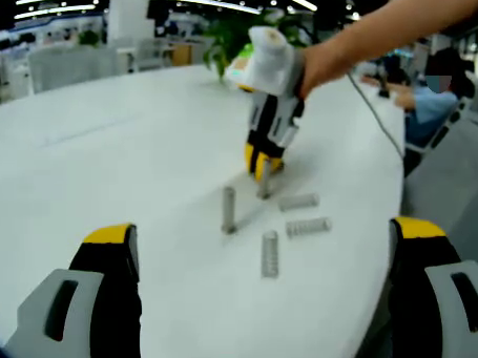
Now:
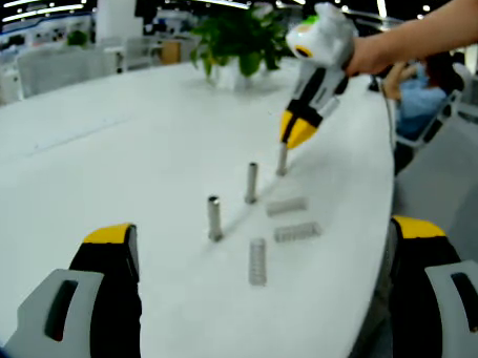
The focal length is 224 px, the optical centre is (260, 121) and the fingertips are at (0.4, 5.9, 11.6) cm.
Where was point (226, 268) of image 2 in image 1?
[238, 260]
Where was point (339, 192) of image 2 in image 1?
[350, 190]
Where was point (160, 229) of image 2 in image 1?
[169, 223]
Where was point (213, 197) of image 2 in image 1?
[228, 189]
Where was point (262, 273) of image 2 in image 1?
[274, 267]
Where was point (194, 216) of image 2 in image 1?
[206, 210]
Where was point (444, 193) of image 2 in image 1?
[451, 193]
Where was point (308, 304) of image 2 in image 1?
[318, 298]
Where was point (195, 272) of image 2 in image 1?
[207, 264]
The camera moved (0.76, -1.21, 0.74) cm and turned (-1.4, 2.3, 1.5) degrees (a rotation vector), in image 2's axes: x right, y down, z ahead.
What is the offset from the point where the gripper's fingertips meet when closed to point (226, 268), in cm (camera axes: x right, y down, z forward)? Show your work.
Same point in image 1: (238, 260)
Lens distortion: too large to triangulate
Estimated depth ≈ 18.4 cm
Right of the camera ≈ -3.3 cm
Down from the camera ≈ 14.5 cm
From the fingertips = (right, down, depth) − fingertips = (-3.3, 14.5, 18.4) − (0.4, 5.9, 11.6) = (-3.7, 8.6, 6.8) cm
Would the fingertips close on that exact spot? no
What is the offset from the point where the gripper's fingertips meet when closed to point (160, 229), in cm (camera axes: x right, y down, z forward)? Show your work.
Same point in image 1: (169, 223)
Lens distortion: too large to triangulate
Estimated depth ≈ 21.6 cm
Right of the camera ≈ -11.4 cm
Down from the camera ≈ 12.4 cm
From the fingertips = (right, down, depth) − fingertips = (-11.4, 12.4, 21.6) − (0.4, 5.9, 11.6) = (-11.8, 6.5, 10.0) cm
Would the fingertips close on that exact spot? no
